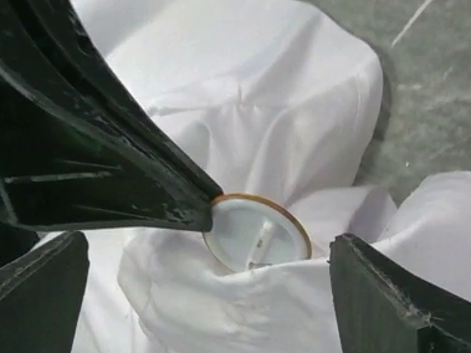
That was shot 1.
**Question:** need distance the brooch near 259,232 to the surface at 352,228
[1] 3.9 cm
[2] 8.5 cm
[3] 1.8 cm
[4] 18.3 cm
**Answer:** 4

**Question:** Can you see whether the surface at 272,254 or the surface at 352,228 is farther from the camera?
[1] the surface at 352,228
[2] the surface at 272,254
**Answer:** 1

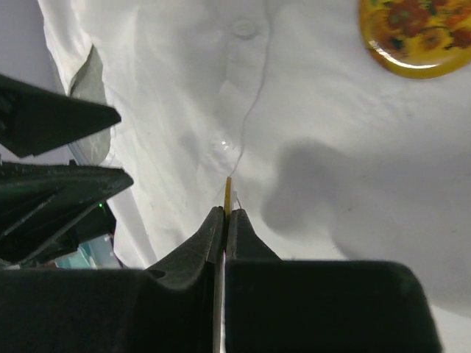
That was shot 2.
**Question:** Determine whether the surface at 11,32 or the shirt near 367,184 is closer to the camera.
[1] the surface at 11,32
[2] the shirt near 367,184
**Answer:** 2

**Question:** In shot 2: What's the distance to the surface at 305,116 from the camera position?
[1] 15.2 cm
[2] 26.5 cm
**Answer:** 1

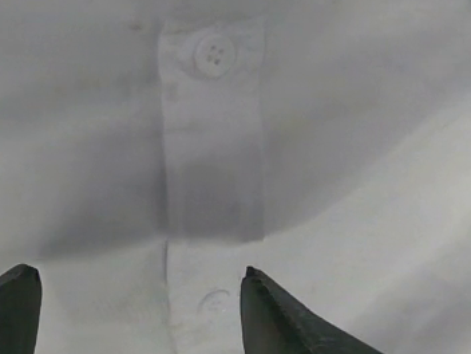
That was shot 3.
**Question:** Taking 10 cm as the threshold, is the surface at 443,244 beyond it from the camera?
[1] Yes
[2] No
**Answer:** 1

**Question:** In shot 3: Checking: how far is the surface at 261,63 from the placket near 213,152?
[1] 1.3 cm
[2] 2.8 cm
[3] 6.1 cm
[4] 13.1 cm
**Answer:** 2

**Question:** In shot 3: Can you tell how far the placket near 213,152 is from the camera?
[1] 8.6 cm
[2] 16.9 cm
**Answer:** 2

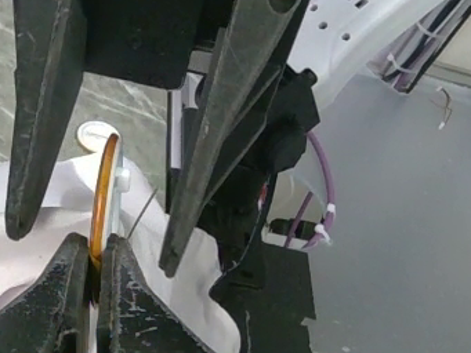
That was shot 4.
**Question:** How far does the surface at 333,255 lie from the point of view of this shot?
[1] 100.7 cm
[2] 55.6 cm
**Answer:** 2

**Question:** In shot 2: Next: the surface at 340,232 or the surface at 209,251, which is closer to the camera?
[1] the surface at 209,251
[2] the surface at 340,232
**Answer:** 1

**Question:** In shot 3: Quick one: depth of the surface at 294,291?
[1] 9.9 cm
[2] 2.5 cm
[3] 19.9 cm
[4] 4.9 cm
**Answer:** 3

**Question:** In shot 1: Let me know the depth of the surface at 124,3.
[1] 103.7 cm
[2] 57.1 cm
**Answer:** 2

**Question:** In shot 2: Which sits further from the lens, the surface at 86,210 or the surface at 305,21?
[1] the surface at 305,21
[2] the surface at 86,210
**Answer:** 2

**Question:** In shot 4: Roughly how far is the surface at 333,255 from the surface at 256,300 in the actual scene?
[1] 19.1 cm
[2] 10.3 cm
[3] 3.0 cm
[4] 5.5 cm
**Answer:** 2

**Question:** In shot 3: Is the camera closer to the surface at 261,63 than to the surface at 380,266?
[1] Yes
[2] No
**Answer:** 1

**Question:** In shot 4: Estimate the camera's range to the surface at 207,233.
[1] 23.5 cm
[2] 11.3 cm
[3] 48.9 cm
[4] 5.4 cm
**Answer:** 3

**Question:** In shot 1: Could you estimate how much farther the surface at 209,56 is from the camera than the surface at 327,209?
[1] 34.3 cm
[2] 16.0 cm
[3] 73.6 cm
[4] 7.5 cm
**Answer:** 2

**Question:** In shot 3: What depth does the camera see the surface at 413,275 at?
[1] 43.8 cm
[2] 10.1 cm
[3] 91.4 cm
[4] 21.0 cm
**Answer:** 4

